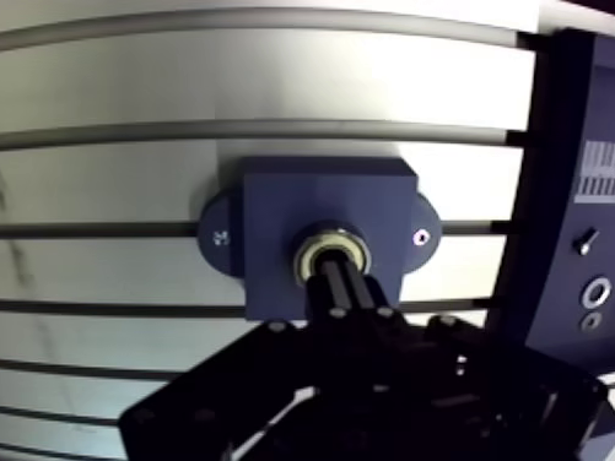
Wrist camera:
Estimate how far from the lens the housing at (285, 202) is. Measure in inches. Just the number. 7.8
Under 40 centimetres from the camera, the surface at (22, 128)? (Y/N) Y
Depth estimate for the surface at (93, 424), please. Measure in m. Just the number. 0.286
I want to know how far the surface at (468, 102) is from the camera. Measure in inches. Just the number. 8.2
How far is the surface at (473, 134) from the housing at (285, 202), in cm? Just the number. 10.5
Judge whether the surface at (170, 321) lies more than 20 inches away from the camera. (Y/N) N
